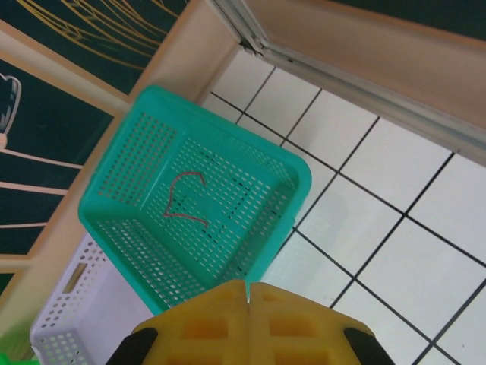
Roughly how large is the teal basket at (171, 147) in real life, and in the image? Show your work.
True size ≈ 26.0 cm
Edge pixels: (141, 297), (233, 123)
Size in pixels = sqrt((233 - 141)^2 + (297 - 123)^2) = 197 px
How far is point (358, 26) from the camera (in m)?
0.362
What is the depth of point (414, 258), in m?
0.349
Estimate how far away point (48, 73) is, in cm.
41.6
